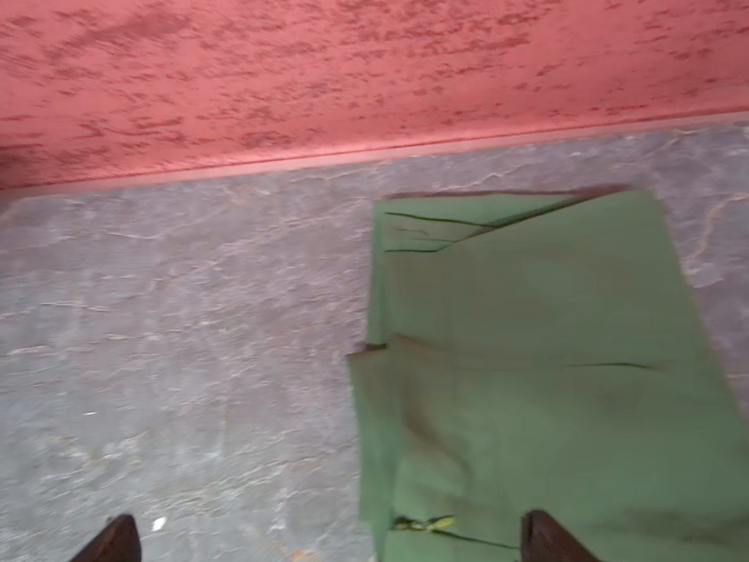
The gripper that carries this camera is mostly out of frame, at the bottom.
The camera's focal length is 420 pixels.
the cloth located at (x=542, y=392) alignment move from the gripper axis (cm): right 12.5; down 6.6
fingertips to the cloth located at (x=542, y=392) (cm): 19.6
